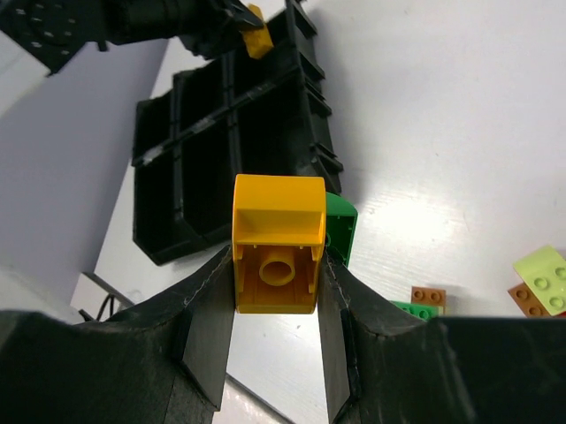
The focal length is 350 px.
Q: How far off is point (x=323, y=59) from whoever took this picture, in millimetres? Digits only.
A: 528
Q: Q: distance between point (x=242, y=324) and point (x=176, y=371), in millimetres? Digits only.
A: 461
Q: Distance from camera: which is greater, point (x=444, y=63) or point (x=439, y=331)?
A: point (x=444, y=63)
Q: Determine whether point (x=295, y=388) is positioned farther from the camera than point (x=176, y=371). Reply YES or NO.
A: YES
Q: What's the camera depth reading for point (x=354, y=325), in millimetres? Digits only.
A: 69
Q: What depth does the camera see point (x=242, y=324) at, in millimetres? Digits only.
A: 508
